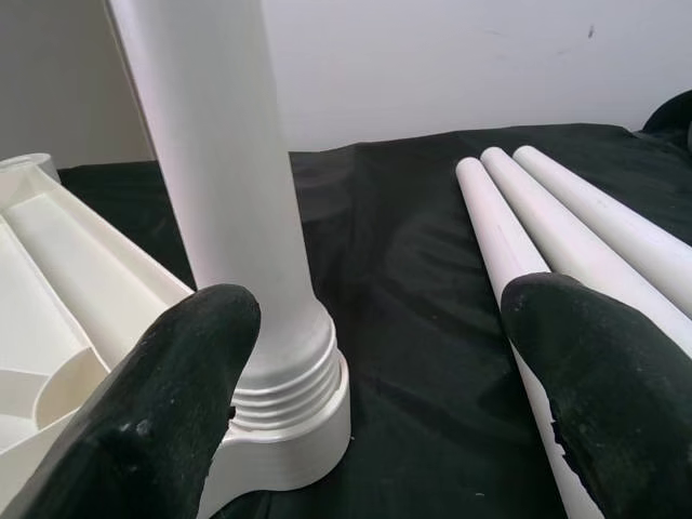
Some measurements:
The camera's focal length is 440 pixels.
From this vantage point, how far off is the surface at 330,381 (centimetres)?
16.3 centimetres
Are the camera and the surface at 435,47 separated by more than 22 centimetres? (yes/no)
yes
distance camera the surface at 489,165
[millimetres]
402 millimetres
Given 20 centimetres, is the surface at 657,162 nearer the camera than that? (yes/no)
no
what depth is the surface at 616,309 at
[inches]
2.9 inches
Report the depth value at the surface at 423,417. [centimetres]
20.1 centimetres
